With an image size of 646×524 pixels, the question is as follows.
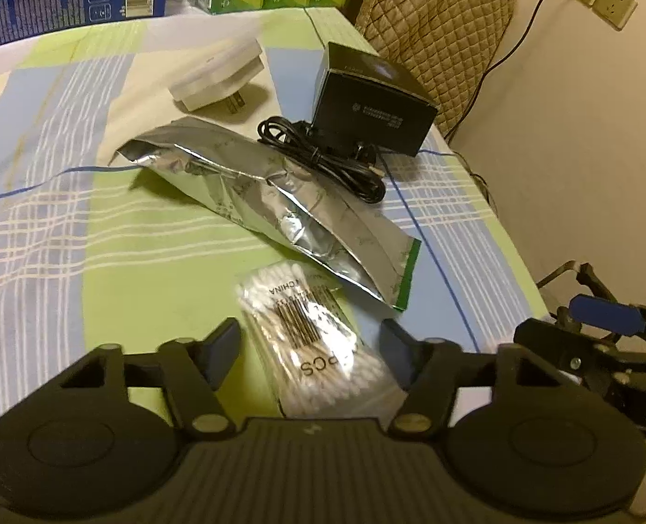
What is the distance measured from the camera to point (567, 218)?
2.007ft

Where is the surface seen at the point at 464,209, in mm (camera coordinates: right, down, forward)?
(120, -43, 272)

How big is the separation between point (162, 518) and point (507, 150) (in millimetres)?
888

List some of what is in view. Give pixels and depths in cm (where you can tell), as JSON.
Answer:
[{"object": "black box", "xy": [368, 105], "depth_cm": 20.6}, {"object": "bench", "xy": [44, 207], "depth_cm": 16.5}, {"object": "coiled black cable", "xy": [321, 156]}, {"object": "crumpled silver foil pouch", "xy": [271, 207], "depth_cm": 16.7}, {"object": "white plug adapter", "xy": [220, 78], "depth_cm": 20.3}]

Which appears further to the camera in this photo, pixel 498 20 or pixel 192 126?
pixel 498 20

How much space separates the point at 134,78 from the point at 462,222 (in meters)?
0.31

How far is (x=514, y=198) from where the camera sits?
738 millimetres

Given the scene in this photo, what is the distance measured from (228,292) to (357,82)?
0.15 metres

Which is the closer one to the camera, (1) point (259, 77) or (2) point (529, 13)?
(1) point (259, 77)

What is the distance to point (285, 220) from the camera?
16.8cm

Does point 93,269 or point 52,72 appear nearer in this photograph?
point 93,269

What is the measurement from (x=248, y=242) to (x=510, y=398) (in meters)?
0.17

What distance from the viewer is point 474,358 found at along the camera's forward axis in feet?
0.29

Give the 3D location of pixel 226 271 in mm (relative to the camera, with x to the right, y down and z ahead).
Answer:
(-53, 5, 186)

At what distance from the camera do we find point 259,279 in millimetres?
170

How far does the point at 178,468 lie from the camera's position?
1.89 inches

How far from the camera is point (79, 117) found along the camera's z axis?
8.06 inches

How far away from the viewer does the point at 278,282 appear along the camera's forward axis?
169 mm
